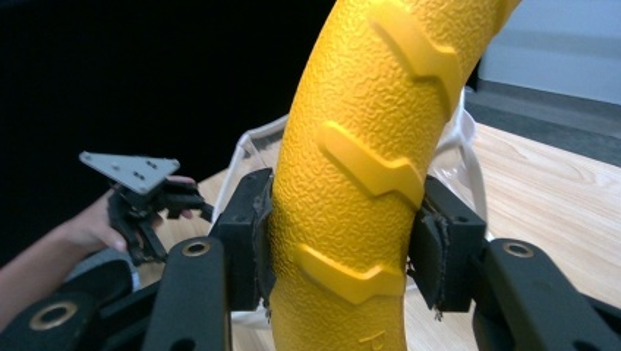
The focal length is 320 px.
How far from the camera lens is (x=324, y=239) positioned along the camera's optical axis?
77mm

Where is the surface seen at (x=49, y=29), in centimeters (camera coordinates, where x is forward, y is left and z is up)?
(92.2, 76.0, 42.9)

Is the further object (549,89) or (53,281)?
(549,89)

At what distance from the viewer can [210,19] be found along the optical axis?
1.14 meters

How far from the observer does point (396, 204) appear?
76mm

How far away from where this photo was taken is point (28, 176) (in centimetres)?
105.6

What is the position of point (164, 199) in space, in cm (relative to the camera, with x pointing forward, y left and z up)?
(38.8, 17.7, -2.9)

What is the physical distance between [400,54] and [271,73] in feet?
4.39

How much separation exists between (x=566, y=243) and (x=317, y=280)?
0.38 meters

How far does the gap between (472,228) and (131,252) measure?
365 millimetres

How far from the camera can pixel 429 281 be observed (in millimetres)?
79

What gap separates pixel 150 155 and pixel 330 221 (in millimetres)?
1308

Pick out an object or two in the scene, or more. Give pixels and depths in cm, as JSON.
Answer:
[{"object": "yellow tube", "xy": [358, 212], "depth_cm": 7.5}]

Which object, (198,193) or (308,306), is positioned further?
(198,193)

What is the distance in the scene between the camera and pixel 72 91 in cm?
101.9

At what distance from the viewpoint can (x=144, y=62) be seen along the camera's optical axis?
1.09 m

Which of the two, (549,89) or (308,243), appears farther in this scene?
(549,89)

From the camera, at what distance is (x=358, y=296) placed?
7.9 centimetres
